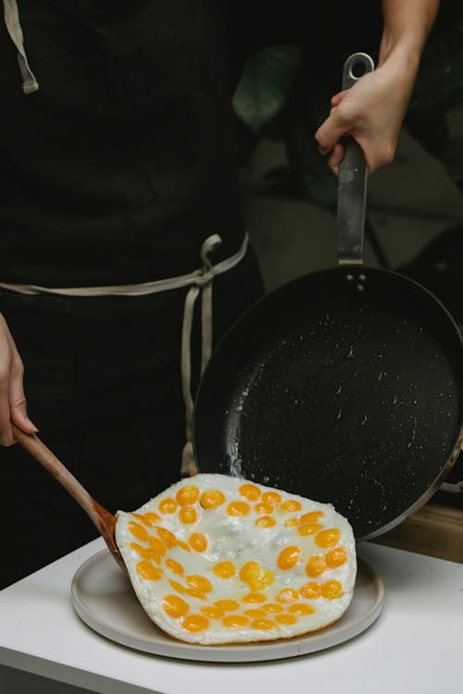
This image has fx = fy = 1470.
### Report the depth value at the fried egg at column 238, row 561.
a: 1.35 m b: 0.38 m c: 0.72 m d: 0.20 m
a

### Judging from the image, how far is the white ceramic plate at column 144, row 636 from the fried egg at column 238, row 561?
a: 0.85 m b: 0.14 m c: 0.46 m d: 0.25 m
b

### How far away does the point at column 131, row 35 sit from the point where this was shot?
a: 1.62 m b: 1.07 m c: 0.71 m
a

### Estimate how far from the lens the white ceramic plate at column 144, row 636 is.
a: 1.80 m b: 1.25 m
b

### If I'm looking through this camera, how far away is the wooden spatula at column 72, row 489?
a: 1.34 m b: 2.71 m
a

### Roughly how far is the wooden spatula at column 72, row 489 from the point at column 258, row 430 in the actual scene?
a: 0.36 m b: 0.24 m c: 0.15 m
b

### Let me know the depth of the point at column 368, row 348.
a: 1.46 m b: 0.79 m
a

